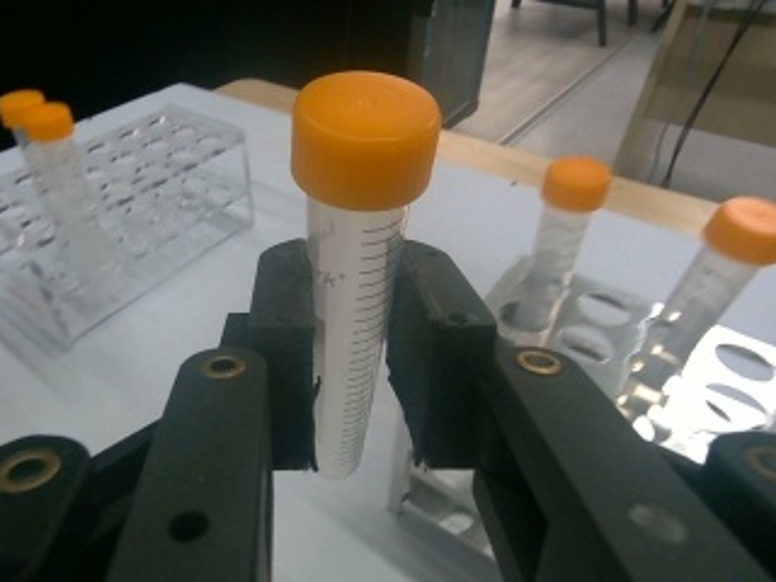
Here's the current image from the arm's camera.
Input: Considering only the orange-capped tube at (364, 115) and the orange screw cap at (578, 175), is the orange screw cap at (578, 175) in the foreground or the background?
Output: the background
Input: With a depth crop keeping only points farther than some threshold, which of the orange screw cap at (578, 175) or the orange-capped tube could be kept while the other is removed?
Output: the orange screw cap
Input: To reach the orange screw cap at (578, 175) starting at the orange-capped tube, which would be the wrong way to move in the image, left or right?
Output: left
Input: A speaker who always confuses left and right asks for 'the left one' of the orange screw cap at (578, 175) and the orange-capped tube in this picture. Which do they actually want, the orange-capped tube or the orange screw cap at (578, 175)?
Output: the orange screw cap
